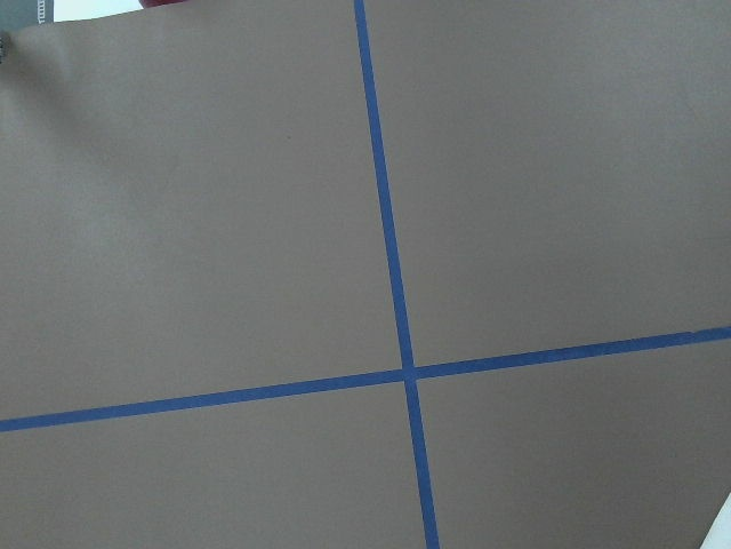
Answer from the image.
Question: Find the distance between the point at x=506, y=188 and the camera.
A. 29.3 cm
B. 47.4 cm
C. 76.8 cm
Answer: B.

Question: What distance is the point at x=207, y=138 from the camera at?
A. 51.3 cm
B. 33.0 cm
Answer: A.

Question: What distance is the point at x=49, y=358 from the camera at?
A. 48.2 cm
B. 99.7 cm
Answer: A.

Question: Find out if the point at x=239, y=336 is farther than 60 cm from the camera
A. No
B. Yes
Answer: A.

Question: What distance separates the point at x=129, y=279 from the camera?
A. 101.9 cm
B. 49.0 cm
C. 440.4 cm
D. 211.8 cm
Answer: B.

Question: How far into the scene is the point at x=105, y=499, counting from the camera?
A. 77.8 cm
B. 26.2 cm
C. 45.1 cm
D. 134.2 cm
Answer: C.

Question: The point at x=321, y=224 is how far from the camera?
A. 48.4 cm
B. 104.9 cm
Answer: A.

